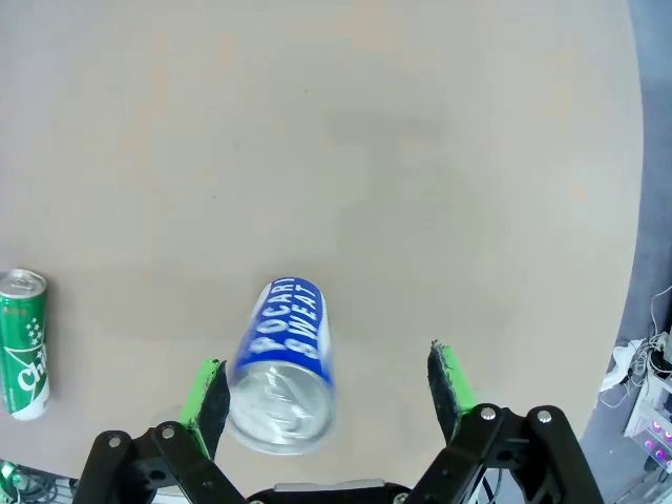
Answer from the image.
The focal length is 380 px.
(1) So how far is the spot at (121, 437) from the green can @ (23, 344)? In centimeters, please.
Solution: I'd say 24.4 cm.
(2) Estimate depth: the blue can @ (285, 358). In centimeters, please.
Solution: Close to 15.8 cm.
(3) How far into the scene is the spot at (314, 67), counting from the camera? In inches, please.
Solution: 9.8 in from the camera.
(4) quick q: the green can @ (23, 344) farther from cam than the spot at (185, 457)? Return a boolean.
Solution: True
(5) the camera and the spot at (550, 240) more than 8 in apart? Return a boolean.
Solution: True
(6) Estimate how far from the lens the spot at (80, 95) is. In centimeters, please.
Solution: 23.1 cm from the camera.
